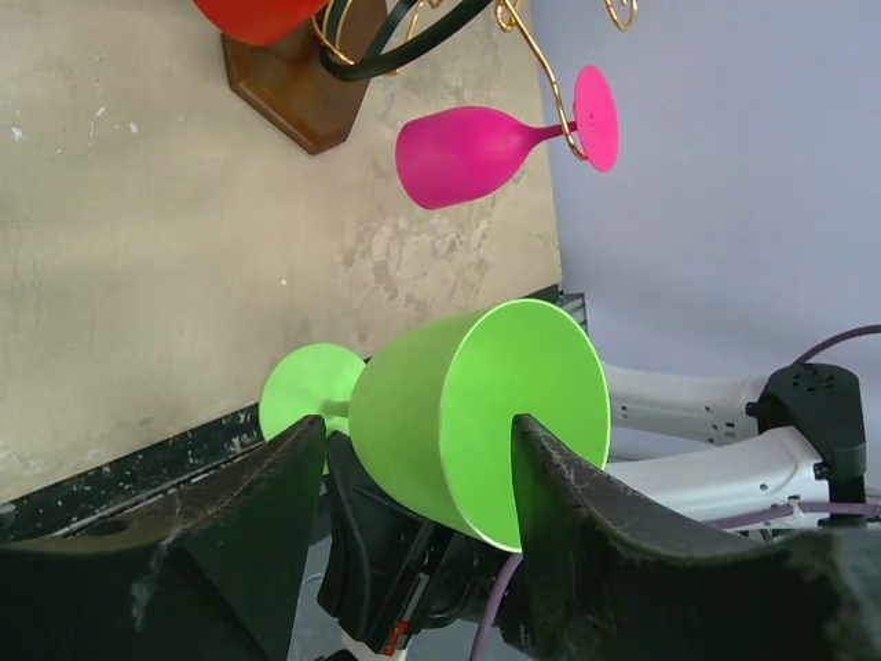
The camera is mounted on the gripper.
approach-axis distance from the gripper tips to the red cup at pixel column 252, row 21: 28.1 cm
the red cup at pixel column 252, row 21 side relative to gripper (left/right): Left
